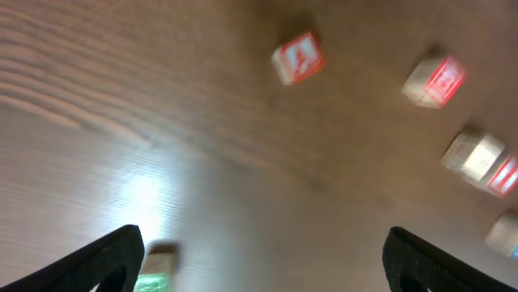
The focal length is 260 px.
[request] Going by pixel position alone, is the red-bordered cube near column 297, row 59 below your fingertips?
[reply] no
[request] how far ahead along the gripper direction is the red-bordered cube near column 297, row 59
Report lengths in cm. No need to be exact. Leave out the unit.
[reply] 16
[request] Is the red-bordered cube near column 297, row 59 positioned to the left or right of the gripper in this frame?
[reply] right
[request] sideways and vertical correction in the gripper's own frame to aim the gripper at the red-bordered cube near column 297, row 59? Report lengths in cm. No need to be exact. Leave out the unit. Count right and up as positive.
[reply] 3, 4
